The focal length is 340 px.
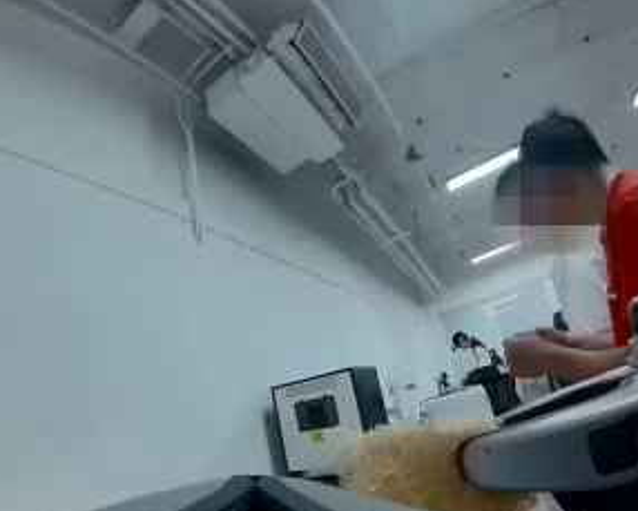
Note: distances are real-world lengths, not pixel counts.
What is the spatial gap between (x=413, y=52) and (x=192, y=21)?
5.778 feet

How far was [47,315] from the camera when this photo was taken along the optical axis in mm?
815

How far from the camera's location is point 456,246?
548.3 cm

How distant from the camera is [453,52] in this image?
267.8 cm

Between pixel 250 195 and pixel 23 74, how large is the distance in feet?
4.909

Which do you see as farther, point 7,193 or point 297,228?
point 297,228

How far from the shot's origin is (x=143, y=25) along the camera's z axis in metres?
1.576

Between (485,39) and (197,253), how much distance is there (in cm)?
289.8

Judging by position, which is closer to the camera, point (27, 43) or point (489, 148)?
point (27, 43)

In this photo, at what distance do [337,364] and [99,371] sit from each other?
5.749 ft

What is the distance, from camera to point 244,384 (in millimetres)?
1459

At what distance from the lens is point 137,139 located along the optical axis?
1517 millimetres

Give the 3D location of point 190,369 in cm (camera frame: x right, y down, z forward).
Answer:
(-50.8, 45.4, 122.9)

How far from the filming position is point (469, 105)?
3.244 meters

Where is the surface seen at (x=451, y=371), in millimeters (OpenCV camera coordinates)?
(2256, 1850, 5362)

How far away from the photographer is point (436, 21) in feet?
7.842

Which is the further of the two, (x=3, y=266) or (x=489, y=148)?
(x=489, y=148)

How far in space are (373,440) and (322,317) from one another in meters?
2.312

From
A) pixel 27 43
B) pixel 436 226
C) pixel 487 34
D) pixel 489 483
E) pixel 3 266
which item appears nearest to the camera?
pixel 489 483

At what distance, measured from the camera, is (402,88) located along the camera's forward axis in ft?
9.496

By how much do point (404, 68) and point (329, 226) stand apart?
1556mm

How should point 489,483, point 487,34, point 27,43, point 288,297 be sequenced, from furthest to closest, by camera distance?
point 487,34 → point 288,297 → point 27,43 → point 489,483

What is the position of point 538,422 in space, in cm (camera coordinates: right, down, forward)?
(9.4, 6.4, 12.1)
